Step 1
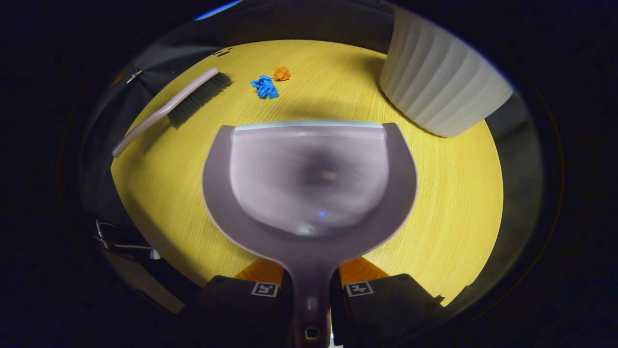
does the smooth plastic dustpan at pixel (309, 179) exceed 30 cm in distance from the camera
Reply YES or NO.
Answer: NO
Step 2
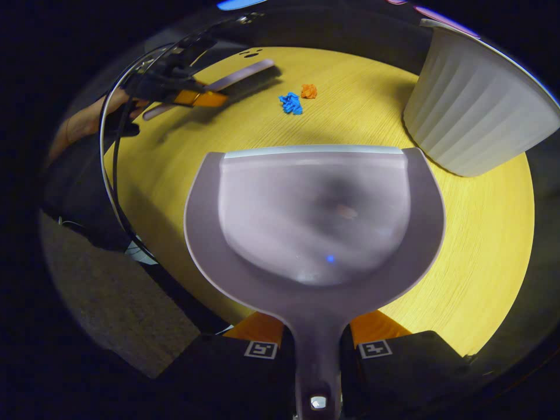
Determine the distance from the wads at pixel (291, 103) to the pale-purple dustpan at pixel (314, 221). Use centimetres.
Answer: Roughly 21.9 cm
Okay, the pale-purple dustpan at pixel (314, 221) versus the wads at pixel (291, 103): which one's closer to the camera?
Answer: The pale-purple dustpan
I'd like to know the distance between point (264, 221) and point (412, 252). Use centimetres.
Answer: Roughly 13.0 cm
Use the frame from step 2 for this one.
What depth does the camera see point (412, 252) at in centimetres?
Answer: Roughly 11.4 cm
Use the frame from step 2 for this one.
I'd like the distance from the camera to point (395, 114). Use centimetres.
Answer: Roughly 23.0 cm
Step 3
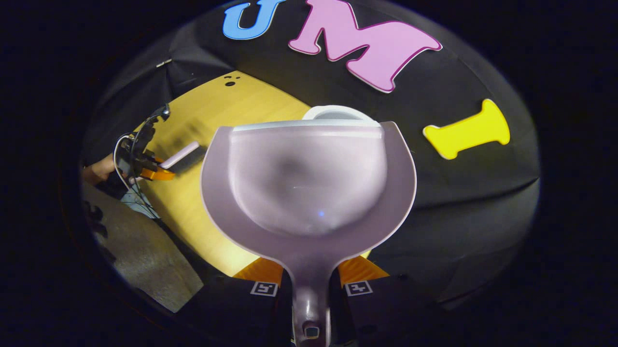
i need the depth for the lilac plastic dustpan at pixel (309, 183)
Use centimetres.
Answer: Roughly 16.8 cm
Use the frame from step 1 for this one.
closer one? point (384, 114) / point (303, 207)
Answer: Point (303, 207)
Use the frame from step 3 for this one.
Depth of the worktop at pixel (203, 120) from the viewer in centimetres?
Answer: Roughly 47.6 cm
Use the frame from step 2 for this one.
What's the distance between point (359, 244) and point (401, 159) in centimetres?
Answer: Roughly 10.4 cm
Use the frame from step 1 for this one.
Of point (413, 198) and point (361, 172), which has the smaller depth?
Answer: Point (413, 198)
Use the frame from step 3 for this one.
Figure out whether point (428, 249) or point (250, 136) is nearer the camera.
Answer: Point (250, 136)
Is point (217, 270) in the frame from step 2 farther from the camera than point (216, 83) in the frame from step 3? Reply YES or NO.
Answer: NO
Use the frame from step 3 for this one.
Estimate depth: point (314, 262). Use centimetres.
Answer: Roughly 10.2 cm
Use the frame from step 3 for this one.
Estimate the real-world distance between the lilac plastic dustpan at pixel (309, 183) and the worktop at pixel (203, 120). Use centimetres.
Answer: Roughly 59.4 cm
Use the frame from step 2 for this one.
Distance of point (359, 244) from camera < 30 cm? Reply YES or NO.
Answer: YES
